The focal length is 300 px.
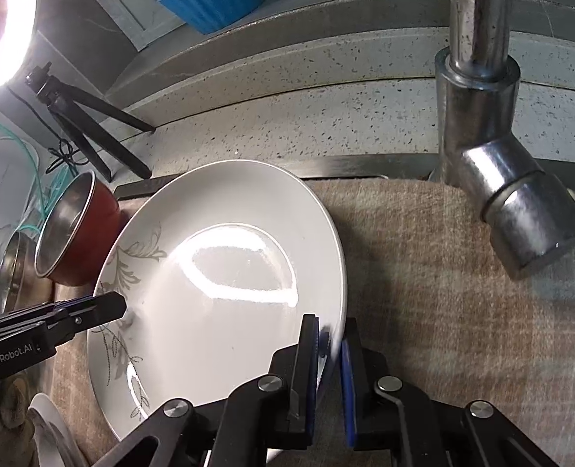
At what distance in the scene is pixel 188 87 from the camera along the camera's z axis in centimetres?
30.9

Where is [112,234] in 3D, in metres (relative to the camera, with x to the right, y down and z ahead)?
(-0.154, -0.001, 0.232)

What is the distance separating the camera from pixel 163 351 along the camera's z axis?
167 mm

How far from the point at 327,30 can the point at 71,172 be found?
39.0cm

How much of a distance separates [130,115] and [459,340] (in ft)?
1.411

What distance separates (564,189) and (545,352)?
0.072 metres

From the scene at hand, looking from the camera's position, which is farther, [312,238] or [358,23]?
[358,23]

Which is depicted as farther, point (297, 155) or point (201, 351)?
point (297, 155)

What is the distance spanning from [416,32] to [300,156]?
14.7cm

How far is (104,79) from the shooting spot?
352mm

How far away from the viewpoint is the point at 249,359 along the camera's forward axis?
14.1 cm

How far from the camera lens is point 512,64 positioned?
7.5 cm

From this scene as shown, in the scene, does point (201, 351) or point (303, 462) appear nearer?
point (303, 462)

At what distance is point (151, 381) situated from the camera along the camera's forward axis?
157mm

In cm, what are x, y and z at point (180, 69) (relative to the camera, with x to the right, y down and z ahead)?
(-12.8, -18.9, 29.6)

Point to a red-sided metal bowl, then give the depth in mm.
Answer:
(78, 228), 194 mm

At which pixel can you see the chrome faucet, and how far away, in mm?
(483, 102), 86 mm

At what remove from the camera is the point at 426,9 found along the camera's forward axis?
0.171 meters

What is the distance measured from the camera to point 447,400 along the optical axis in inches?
3.96
